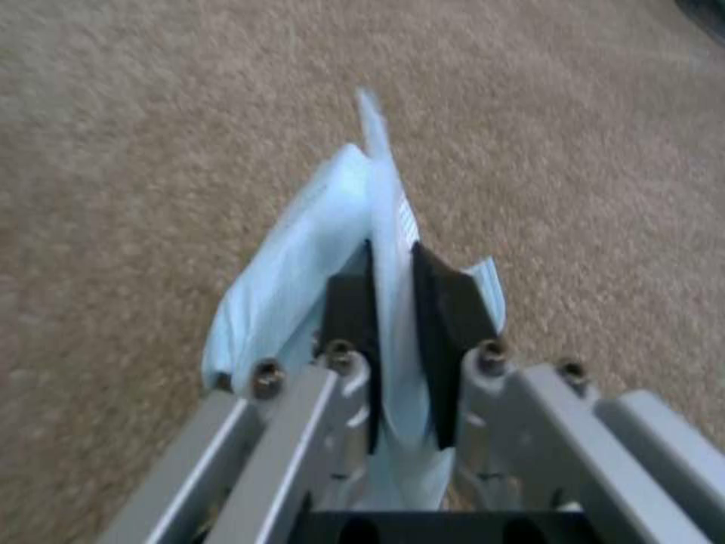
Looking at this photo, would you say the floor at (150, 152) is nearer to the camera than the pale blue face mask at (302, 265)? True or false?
False.

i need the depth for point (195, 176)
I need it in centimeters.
15.9 cm.

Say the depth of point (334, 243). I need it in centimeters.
13.7 cm.

